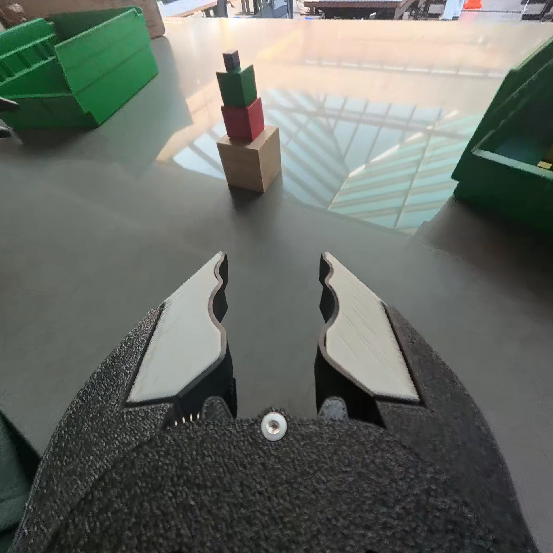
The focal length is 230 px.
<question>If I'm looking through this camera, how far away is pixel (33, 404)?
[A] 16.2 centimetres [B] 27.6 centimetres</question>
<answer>[A]</answer>
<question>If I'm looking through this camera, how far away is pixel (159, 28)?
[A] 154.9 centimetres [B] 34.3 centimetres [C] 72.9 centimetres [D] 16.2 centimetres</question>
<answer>[C]</answer>
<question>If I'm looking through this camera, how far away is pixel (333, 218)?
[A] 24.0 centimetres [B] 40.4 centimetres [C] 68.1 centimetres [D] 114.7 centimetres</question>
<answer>[A]</answer>
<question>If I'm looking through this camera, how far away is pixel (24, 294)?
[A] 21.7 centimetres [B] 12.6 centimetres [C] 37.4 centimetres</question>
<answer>[A]</answer>
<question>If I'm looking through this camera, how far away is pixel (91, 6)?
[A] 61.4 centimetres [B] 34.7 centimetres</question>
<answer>[A]</answer>
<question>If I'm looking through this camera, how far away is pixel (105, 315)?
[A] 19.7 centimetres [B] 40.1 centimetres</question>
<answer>[A]</answer>
